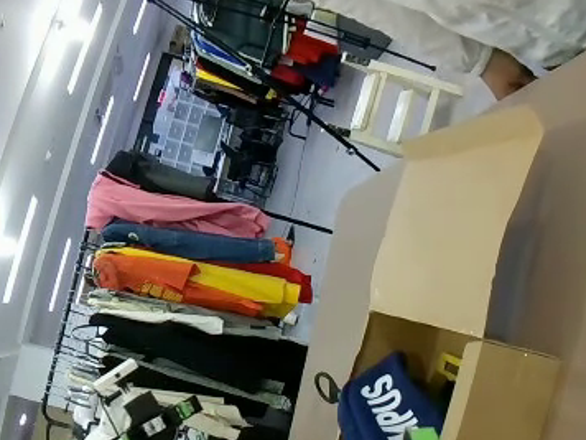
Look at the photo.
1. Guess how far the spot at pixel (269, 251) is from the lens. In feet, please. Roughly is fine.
7 feet
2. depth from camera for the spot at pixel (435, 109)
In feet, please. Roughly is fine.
9 feet
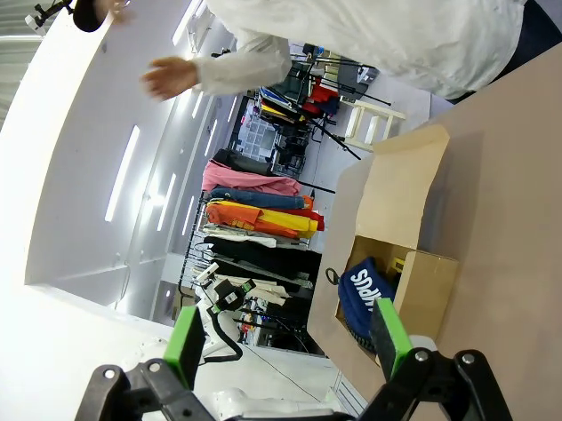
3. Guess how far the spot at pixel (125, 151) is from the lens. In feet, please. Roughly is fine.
10 feet
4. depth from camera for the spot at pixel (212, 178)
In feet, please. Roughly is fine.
7 feet
